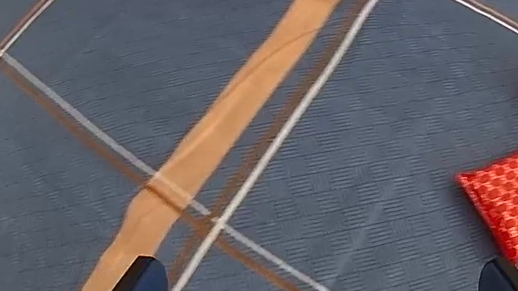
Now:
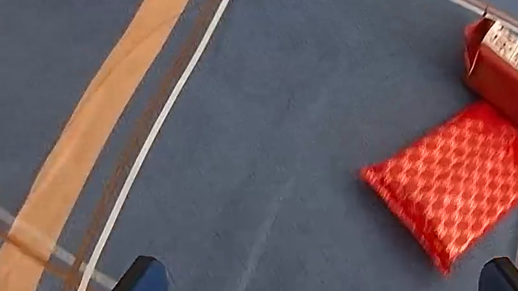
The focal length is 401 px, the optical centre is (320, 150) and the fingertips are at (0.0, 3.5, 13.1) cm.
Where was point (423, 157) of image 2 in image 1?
[506, 172]
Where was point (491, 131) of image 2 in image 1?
out of view
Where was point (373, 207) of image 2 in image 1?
[461, 206]
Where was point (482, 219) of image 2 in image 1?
out of view
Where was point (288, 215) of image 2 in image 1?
[392, 204]
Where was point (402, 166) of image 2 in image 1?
[489, 177]
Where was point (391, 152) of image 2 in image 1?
[481, 165]
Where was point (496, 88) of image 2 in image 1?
out of view
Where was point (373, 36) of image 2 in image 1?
[475, 70]
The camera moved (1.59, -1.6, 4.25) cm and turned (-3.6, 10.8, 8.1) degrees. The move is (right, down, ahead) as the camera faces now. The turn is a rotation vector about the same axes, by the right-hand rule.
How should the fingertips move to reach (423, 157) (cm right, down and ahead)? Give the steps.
Same point in image 1: (506, 172)
Lens distortion: large, but it mostly cancels out here
With the camera's turn undone = (506, 172) rotated by (3.6, -10.8, -8.1) degrees = (420, 127)
Shift in y = 127 - 157 = -30 px
Pixels from centre = 127 - 150 = -23 px
Depth = (focal length × move down - pixels from centre × move ahead) / shift = (401 × (-1.6) - (-23) × 4.25) / (-30) = (-641.6 - (-97.75)) / (-30) = -543.85 / (-30) = 18.1 cm
Right of the camera ≈ 4.8 cm
Down from the camera ≈ 0.3 cm
Offset = (right, down, depth) - fingertips = (4.8, 0.3, 18.1) - (0.0, 3.5, 13.1) = (4.8, -3.2, 5.0) cm
Would closing now pinch that exact spot? no
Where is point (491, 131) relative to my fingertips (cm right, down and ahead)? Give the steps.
Same point in image 1: out of view, so can't triangulate
Depth by eye ≈ 19.4 cm
Right of the camera ≈ 8.9 cm
Down from the camera ≈ -1.0 cm
Offset = (right, down, depth) - fingertips = (8.9, -1.0, 19.4) - (0.0, 3.5, 13.1) = (8.9, -4.5, 6.3) cm
Would closing now pinch that exact spot? no
